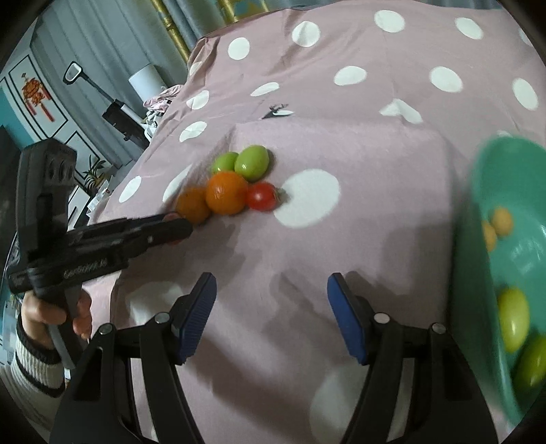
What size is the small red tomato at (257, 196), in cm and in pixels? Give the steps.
Real size ≈ 3.1 cm
Edges: (246, 196), (277, 196)
Apparent size = 277 − 246 = 31 px
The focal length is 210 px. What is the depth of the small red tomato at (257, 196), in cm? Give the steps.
Distance from the camera = focal length × real size ÷ apparent size = 210 × 3.1 ÷ 31 = 21.0 cm
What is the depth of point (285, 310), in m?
0.15
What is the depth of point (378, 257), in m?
0.13
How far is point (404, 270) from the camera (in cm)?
11.3
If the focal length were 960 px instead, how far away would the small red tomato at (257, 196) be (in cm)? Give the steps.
Distance from the camera = focal length × real size ÷ apparent size = 960 × 3.1 ÷ 31 = 96.0 cm
